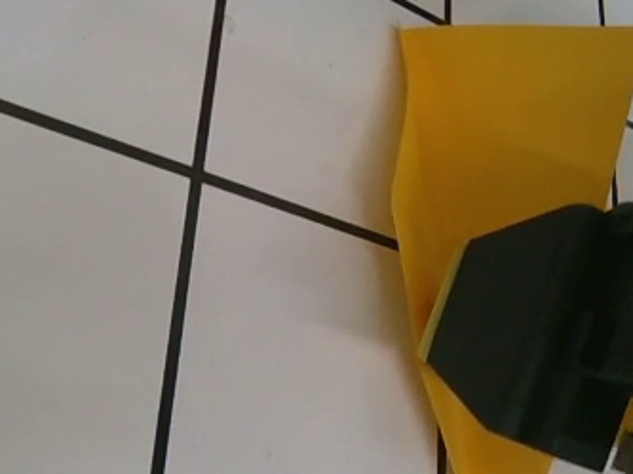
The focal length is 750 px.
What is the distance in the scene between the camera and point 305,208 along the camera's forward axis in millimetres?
243

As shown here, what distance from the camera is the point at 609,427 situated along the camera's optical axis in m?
0.188

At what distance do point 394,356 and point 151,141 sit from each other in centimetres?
10.4

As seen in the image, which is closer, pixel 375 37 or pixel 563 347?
pixel 563 347

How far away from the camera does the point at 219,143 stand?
0.753 ft

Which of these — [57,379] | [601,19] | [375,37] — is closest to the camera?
[57,379]

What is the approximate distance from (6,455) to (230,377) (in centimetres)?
6.6

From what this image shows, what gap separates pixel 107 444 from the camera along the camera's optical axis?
0.182m

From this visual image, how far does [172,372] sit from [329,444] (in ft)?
0.181

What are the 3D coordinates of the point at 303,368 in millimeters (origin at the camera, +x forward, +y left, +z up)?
(225, 4, -39)

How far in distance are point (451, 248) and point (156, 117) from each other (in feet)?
0.382

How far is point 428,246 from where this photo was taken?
0.270 metres

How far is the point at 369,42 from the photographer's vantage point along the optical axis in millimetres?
283

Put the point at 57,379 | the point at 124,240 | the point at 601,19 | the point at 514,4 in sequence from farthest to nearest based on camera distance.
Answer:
1. the point at 601,19
2. the point at 514,4
3. the point at 124,240
4. the point at 57,379

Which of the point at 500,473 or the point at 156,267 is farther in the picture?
the point at 500,473

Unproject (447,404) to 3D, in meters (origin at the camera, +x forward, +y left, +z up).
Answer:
(0.251, -0.042, -0.054)

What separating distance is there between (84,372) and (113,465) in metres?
0.025

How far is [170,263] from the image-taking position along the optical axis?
0.208 meters

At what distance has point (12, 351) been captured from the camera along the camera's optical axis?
0.174 m

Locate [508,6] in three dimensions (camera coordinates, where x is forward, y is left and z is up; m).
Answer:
(0.343, -0.081, 0.098)

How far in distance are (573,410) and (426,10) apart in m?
0.180

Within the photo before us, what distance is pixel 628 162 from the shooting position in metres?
0.365

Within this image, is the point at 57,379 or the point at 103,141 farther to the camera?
the point at 103,141
